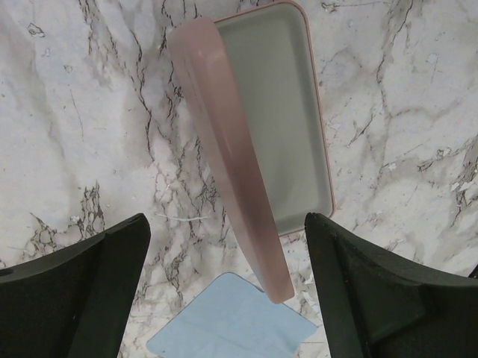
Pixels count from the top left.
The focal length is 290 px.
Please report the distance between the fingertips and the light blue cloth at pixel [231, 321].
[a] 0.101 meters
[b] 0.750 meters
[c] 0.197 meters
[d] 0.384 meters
[c] 0.197 meters
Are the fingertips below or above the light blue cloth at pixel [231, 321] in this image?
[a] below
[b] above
[b] above
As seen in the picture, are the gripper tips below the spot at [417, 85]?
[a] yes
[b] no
[a] yes
